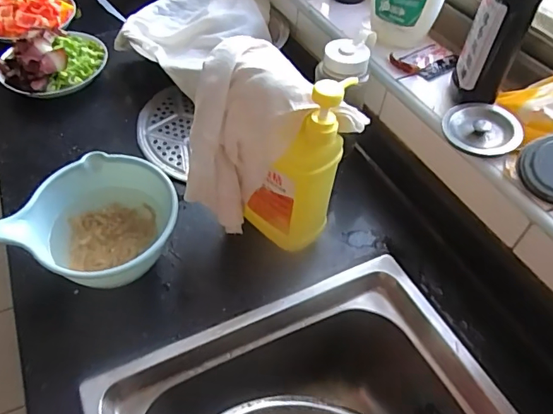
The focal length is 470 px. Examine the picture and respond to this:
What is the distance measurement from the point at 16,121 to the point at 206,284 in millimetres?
455

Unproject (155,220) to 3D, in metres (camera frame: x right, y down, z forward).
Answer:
(-0.156, 0.018, 0.602)

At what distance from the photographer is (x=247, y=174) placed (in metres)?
0.549

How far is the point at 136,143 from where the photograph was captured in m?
0.738

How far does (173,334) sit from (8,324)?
108.7cm

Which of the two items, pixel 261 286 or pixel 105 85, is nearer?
pixel 261 286

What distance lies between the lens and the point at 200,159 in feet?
1.790

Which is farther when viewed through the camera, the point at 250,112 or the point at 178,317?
the point at 178,317

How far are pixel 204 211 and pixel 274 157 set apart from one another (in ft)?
0.661

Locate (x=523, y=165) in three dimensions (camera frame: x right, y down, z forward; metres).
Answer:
(0.268, -0.048, 0.558)

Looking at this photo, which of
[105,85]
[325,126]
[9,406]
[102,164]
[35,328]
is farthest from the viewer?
[9,406]

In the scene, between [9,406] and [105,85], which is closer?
[105,85]

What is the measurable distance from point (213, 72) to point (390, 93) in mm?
289

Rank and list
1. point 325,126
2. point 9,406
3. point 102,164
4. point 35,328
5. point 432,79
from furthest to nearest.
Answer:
1. point 9,406
2. point 432,79
3. point 102,164
4. point 35,328
5. point 325,126

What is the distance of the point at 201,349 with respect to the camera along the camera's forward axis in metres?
0.540

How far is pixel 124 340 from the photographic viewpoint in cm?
53.7

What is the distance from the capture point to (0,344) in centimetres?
133.4

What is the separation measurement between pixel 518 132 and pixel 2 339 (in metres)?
1.409

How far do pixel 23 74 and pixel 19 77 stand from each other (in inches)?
0.42

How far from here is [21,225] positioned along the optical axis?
0.505m

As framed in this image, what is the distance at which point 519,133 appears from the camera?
586mm

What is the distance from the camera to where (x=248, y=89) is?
495 mm

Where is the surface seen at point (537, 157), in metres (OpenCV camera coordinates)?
(0.282, -0.056, 0.557)
